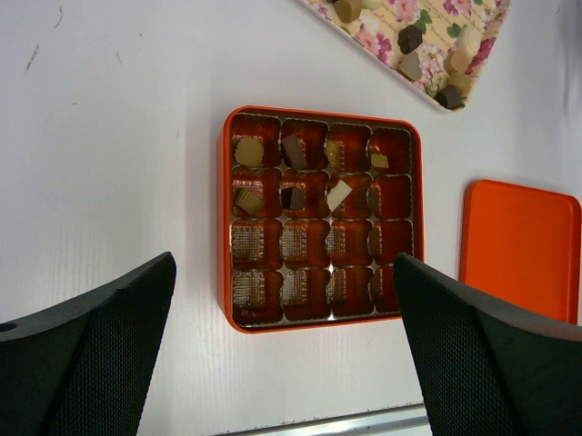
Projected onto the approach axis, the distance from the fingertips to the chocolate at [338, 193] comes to 16 centimeters.
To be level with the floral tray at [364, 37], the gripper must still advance 31 centimeters.
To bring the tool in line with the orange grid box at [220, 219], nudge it left.
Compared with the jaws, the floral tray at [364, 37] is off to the right.
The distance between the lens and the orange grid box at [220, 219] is 30 centimeters.
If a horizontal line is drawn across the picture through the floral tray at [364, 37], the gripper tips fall below it.
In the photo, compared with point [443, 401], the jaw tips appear higher.
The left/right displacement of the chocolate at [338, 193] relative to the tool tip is 5 centimeters right.
